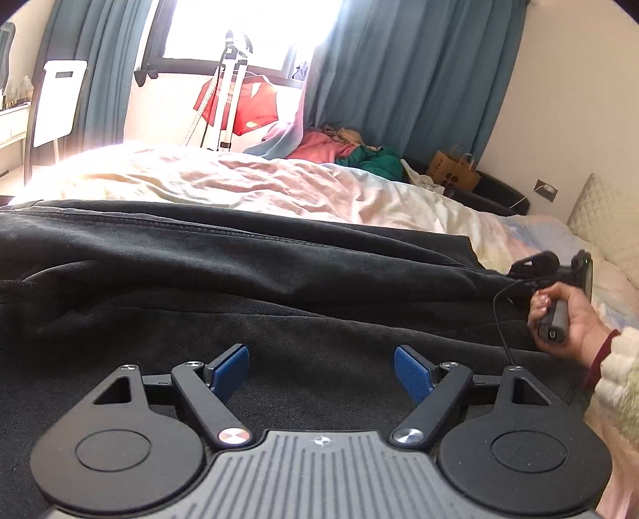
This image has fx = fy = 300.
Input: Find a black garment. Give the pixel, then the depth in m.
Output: (240, 272), 0.245 metres
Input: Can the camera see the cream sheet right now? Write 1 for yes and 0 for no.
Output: 1
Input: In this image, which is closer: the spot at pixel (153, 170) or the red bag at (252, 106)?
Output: The spot at pixel (153, 170)
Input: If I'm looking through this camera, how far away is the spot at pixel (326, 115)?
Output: Approximately 1.463 metres
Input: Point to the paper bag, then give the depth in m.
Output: (453, 170), 1.648 metres
